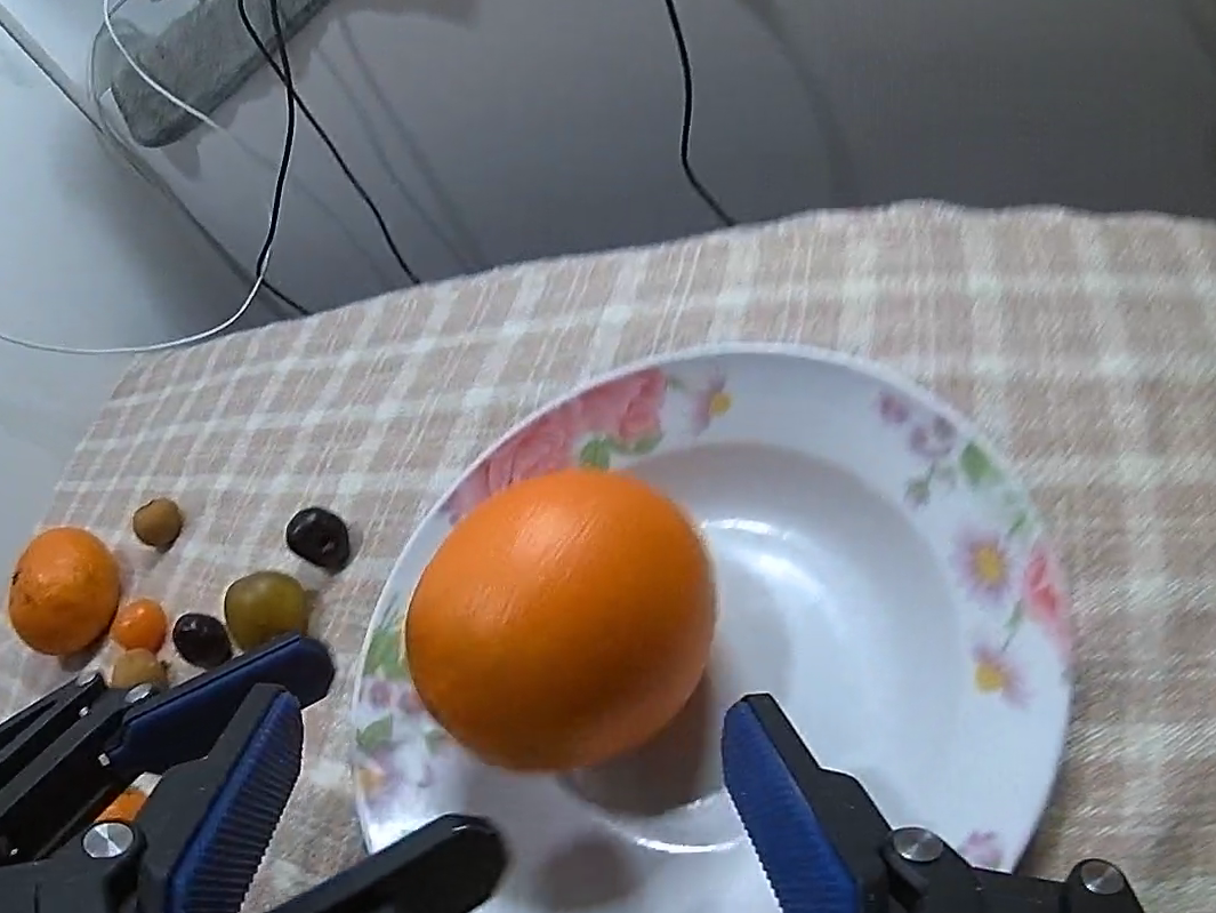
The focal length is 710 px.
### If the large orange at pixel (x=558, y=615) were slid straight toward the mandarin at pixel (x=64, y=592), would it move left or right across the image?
left

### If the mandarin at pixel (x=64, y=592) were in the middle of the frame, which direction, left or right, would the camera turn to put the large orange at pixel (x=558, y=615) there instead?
right

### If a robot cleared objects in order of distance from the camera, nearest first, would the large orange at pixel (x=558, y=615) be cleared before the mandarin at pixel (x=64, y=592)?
yes

